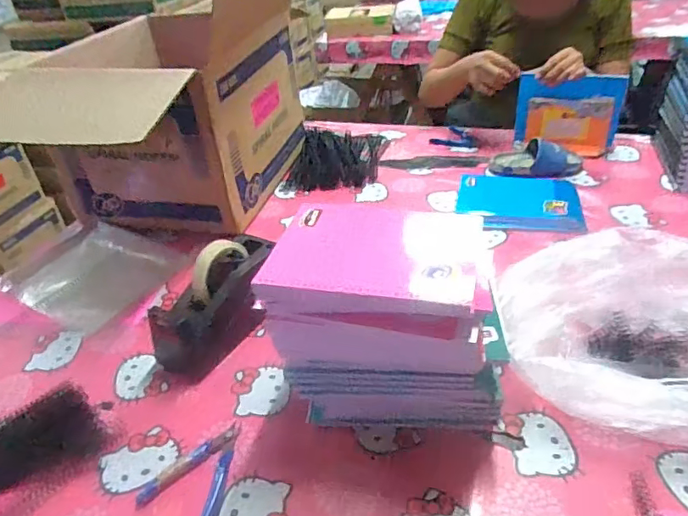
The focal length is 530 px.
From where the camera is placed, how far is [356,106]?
8.745ft

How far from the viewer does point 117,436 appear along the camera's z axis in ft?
2.00

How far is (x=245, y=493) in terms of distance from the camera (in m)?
0.54

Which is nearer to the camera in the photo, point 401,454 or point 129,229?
point 401,454

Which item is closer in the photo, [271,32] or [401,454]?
[401,454]

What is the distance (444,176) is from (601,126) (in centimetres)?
33.8

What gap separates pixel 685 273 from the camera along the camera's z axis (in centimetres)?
61.0

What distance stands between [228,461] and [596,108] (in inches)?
38.38

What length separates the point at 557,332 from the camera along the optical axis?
62.9 centimetres

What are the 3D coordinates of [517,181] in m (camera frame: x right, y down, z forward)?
(0.330, -0.146, 1.009)

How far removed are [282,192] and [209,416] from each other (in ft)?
1.85

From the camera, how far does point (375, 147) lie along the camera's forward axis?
1.23m

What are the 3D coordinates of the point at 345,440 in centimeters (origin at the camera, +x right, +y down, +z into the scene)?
(0.2, 20.4, 59.1)

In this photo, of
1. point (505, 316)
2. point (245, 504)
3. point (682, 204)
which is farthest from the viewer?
point (682, 204)

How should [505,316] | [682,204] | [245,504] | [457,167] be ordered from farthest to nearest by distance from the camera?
[457,167], [682,204], [505,316], [245,504]

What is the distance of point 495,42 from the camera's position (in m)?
1.34

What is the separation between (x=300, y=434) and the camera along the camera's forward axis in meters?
0.60

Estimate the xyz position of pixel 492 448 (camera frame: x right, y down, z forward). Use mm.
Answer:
(158, 203, 563)

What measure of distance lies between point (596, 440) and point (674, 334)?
200 mm

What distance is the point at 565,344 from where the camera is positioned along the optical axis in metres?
0.62

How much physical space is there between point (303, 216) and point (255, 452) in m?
0.26

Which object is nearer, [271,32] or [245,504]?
[245,504]

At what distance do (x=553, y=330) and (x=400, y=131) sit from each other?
82.1cm
